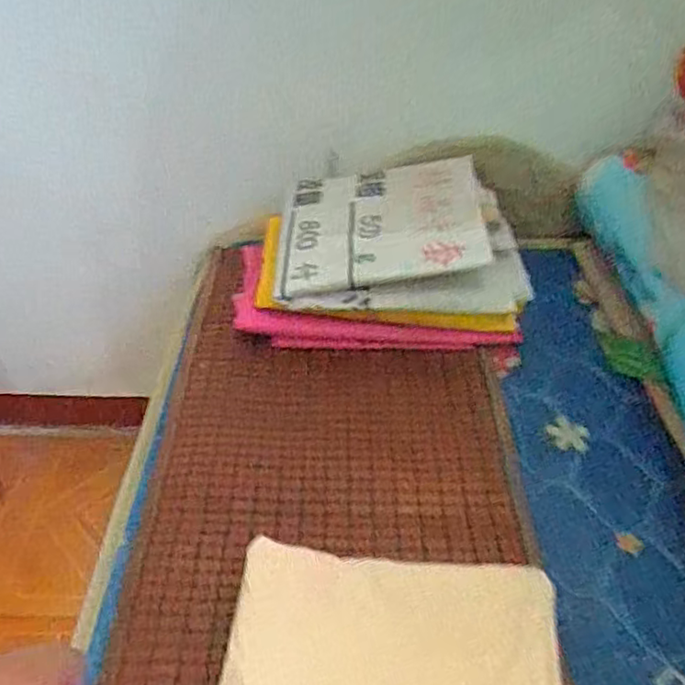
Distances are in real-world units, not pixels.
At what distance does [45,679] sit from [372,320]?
628 millimetres

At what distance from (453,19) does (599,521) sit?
0.759 meters

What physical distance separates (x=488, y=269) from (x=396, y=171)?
288 millimetres

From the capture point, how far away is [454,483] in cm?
84.2

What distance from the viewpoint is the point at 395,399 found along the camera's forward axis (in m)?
0.948

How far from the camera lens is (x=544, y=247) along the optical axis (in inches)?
48.29

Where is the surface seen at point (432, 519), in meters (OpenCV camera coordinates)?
(0.110, 0.217, 0.812)

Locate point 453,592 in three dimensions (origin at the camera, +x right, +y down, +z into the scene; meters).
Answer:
(0.115, 0.261, 0.692)

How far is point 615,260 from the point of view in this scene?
3.364 feet

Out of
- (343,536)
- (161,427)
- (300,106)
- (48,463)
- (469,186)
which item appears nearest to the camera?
(343,536)

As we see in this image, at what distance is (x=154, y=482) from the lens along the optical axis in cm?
85.8

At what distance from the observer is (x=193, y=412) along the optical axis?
37.37 inches

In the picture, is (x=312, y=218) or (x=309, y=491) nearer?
(x=309, y=491)

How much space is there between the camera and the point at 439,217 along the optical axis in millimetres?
1020

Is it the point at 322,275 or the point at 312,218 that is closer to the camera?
the point at 322,275

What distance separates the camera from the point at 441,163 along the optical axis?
1.138 metres

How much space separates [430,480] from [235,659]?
323 millimetres

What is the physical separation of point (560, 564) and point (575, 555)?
0.022m

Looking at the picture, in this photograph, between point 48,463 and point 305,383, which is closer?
point 305,383

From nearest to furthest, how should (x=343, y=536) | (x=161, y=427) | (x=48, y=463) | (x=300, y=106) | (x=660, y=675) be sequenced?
(x=660, y=675), (x=343, y=536), (x=161, y=427), (x=300, y=106), (x=48, y=463)

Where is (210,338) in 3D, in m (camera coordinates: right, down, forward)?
(-0.207, -0.007, 1.043)

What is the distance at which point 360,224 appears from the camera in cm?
103.2

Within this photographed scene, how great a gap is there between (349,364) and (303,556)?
0.361m
